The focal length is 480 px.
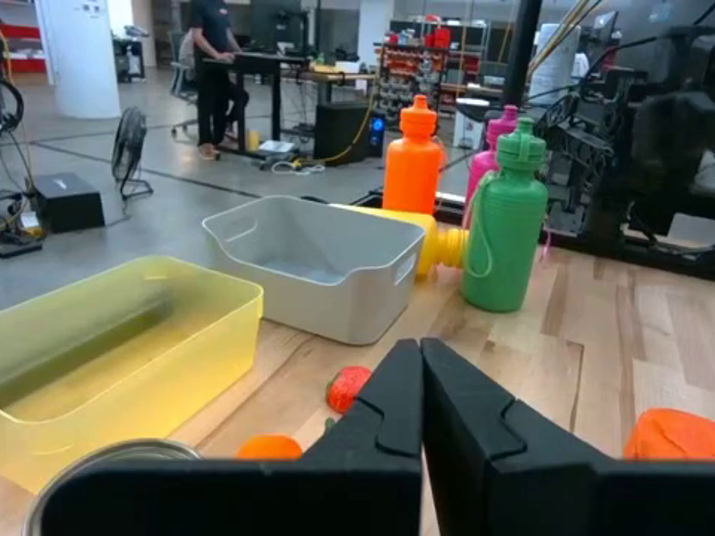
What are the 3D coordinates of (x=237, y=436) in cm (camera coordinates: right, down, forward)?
(-8.0, 11.3, 32.5)

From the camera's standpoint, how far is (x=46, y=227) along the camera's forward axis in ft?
9.456

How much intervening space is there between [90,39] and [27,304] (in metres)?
5.512

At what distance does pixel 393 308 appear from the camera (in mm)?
455

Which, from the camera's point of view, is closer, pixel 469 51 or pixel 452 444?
pixel 452 444

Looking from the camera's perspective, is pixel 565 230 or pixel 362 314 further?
pixel 565 230

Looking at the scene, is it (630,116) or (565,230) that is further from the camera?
(565,230)

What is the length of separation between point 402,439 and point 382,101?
498.6 cm

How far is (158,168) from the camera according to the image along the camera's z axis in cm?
429.4

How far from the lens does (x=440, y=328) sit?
474mm

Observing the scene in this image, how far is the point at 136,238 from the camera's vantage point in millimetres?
2920

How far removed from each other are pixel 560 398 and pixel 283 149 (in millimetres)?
4679

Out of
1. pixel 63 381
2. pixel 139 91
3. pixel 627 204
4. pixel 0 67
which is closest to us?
pixel 63 381

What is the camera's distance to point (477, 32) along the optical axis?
4292 millimetres

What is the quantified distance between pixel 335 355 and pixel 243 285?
0.100 meters

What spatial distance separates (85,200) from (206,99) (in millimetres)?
1642

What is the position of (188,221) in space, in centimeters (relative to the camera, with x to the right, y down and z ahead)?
(-111.8, -31.0, 324.6)

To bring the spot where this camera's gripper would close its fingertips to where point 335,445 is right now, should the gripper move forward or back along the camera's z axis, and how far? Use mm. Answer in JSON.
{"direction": "back", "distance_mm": 49}

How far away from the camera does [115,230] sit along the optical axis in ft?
9.880

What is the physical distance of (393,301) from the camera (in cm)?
44.8

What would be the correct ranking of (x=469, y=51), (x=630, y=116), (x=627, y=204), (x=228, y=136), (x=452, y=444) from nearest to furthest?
1. (x=452, y=444)
2. (x=630, y=116)
3. (x=627, y=204)
4. (x=469, y=51)
5. (x=228, y=136)

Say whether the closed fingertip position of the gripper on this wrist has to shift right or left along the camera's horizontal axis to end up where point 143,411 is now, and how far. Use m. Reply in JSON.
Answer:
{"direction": "left", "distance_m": 0.143}

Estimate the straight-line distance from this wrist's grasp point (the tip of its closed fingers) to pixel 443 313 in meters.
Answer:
0.400

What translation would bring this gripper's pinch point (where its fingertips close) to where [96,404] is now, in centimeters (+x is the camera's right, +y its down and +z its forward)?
(-15.3, 5.2, 15.0)

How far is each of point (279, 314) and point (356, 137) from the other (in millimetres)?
4689

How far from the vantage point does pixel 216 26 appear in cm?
367.0

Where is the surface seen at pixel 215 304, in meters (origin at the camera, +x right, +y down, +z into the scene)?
(-0.117, 0.030, 0.404)
